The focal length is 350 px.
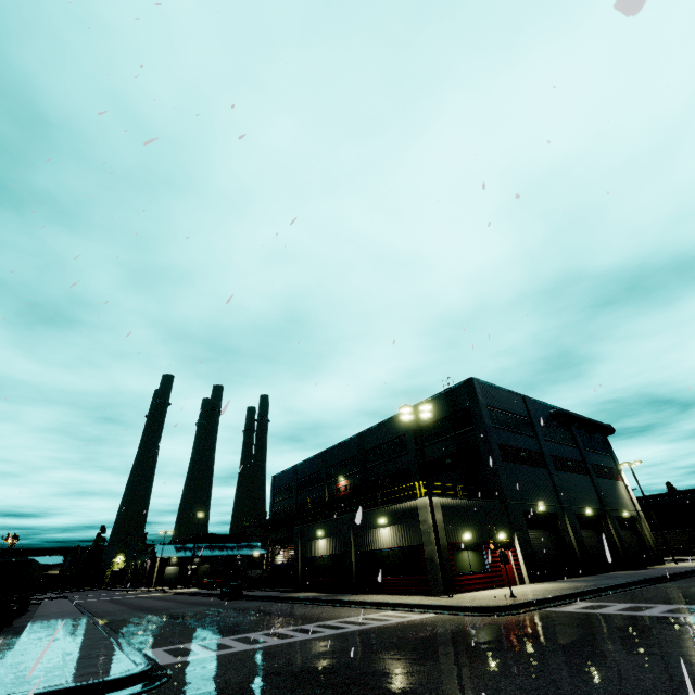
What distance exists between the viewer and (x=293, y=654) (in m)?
9.12

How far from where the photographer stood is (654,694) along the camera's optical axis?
205 inches

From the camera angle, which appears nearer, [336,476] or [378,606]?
[378,606]

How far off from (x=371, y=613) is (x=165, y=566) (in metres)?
82.6

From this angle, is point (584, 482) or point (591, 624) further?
point (584, 482)

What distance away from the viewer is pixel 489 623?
11.6 m

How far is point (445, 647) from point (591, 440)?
39830 mm

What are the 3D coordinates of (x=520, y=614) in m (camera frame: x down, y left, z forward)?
(9.99, -6.49, 13.02)

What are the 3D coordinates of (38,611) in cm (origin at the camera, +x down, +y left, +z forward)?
(1972, 2305, 2592)

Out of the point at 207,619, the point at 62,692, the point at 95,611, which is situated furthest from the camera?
the point at 95,611

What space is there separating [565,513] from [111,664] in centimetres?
3185

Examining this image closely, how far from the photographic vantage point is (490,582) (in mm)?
20719

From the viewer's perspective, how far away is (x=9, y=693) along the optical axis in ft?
20.6

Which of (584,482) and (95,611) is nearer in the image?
(95,611)

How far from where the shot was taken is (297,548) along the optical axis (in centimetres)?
3092

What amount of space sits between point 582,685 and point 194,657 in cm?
932

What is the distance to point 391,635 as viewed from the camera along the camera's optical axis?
10.7m

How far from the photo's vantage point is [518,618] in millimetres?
12203

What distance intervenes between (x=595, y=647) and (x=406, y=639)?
15.6 ft

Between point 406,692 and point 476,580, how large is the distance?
17399 mm

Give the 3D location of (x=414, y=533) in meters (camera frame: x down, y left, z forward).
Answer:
(11.30, -4.05, 21.09)

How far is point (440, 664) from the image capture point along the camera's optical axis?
24.4 feet

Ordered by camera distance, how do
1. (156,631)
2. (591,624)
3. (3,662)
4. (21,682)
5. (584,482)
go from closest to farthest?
(21,682), (3,662), (591,624), (156,631), (584,482)
